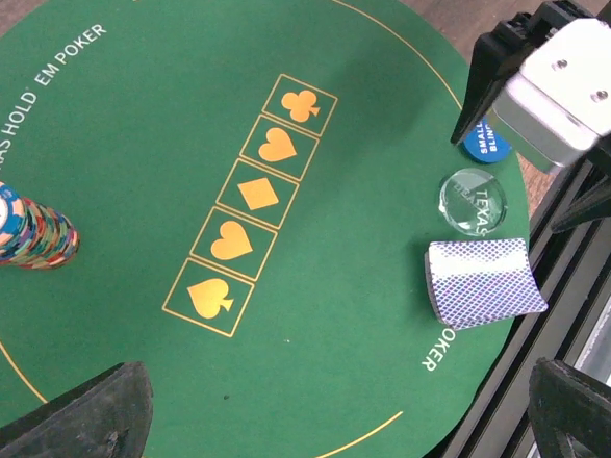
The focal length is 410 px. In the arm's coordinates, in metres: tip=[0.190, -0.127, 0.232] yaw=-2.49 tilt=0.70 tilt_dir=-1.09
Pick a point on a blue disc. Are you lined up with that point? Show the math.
Blue disc: pixel (486, 147)
Going straight down, the gripper lands at: (297, 356)
Error right in the image ≈ 0.169 m
Error up in the image ≈ 0.183 m
Image right, in the arm's axes = (cos(yaw), sin(yaw)) = (cos(-2.49), sin(-2.49)) = (-0.795, -0.606)
Image up, in the arm's axes = (-sin(yaw), cos(yaw)) = (0.606, -0.795)
Move = error right × image right + error up × image up = 0.169 × (-0.795, -0.606) + 0.183 × (0.606, -0.795) = (-0.023, -0.248) m
Target = tip + move = (0.190, -0.127) + (-0.023, -0.248) = (0.167, -0.375) m
Length of the move = √((-0.023)² + (-0.248)²) = 0.249 m
Lined up (within 0.02 m)? 0.249 ≥ 0.02, so no
